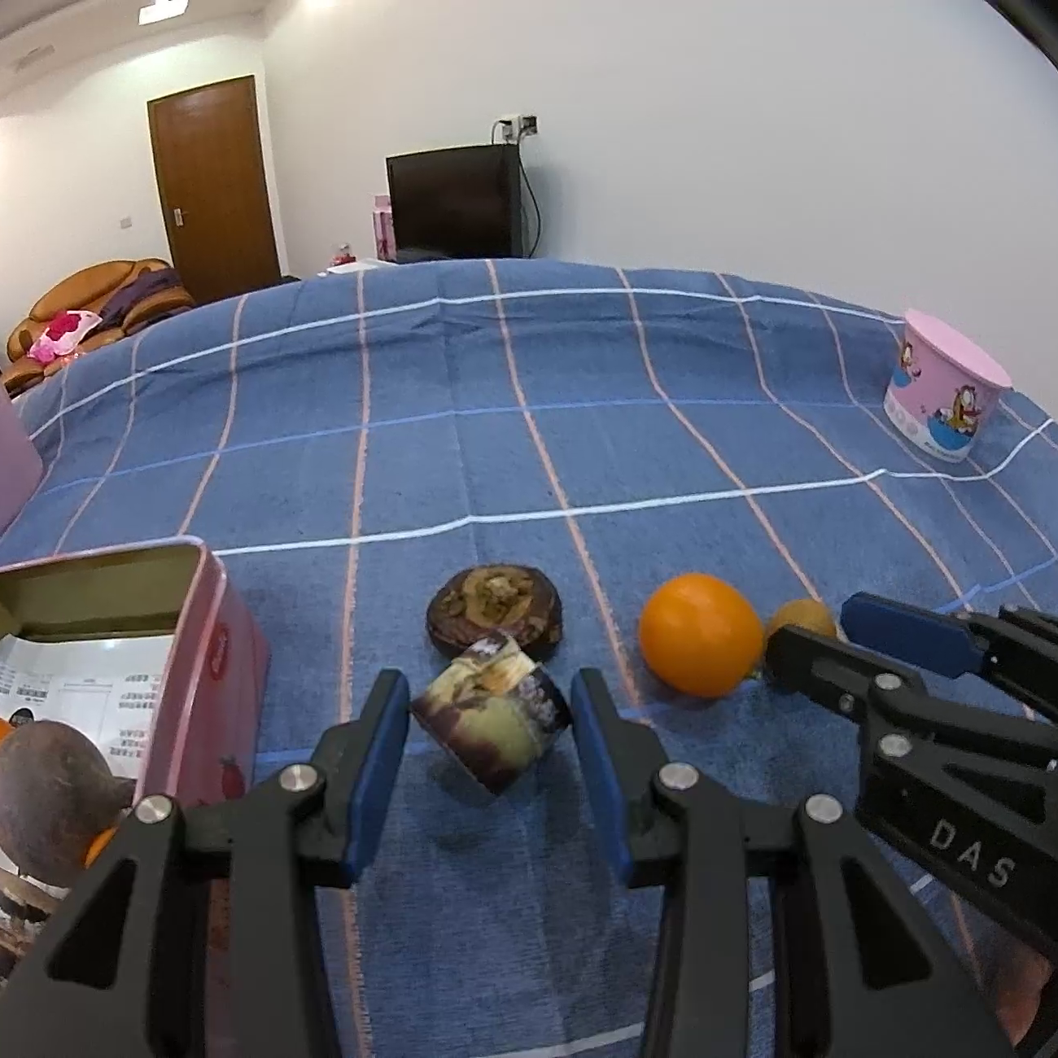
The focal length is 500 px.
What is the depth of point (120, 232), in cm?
232.8
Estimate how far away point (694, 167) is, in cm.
83.2
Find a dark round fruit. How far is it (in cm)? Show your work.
Location: (496, 610)
Endpoints: (426, 610), (562, 613)
Size in the image = √((562 − 426)² + (613 − 610)²) = 136 px
True size ≈ 4.2 cm
Depth = focal length × true size / size in the image = 500 × 4.2 / 136 = 15.4 cm
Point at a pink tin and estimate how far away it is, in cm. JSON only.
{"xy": [211, 651], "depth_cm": 11.8}
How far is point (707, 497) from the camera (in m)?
0.211
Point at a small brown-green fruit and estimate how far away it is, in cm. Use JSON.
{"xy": [801, 618], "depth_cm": 13.7}
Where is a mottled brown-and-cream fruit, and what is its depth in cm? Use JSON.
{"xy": [493, 724], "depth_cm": 10.6}
